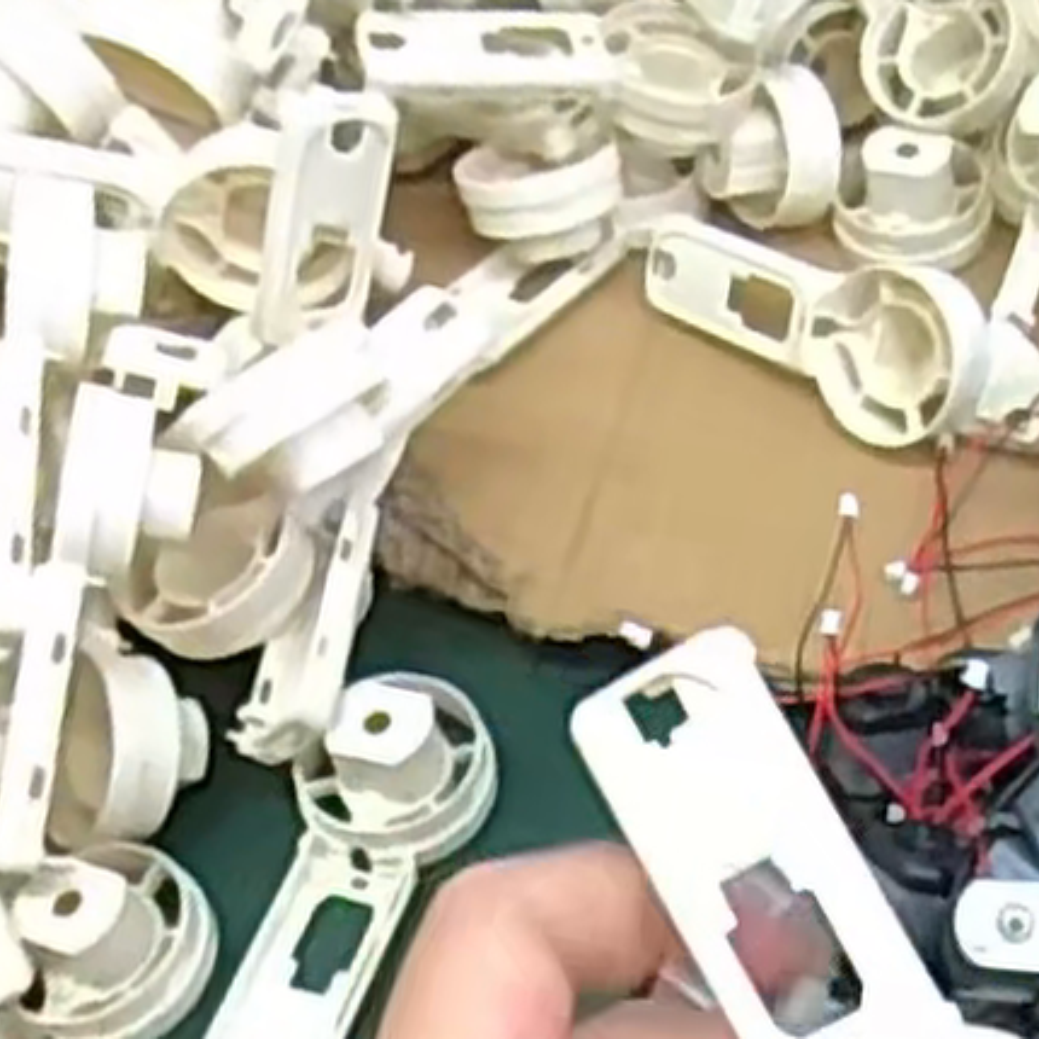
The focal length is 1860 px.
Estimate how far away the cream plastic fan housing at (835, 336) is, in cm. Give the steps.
Edge pixels: (644, 297), (981, 366)
Real span ≈ 7.9 cm
Span in the image = √((981 − 644)² + (366 − 297)²) = 344 px
Distance = focal length × real span ÷ span in the image = 1860 × 7.9 ÷ 344 = 42.7 cm
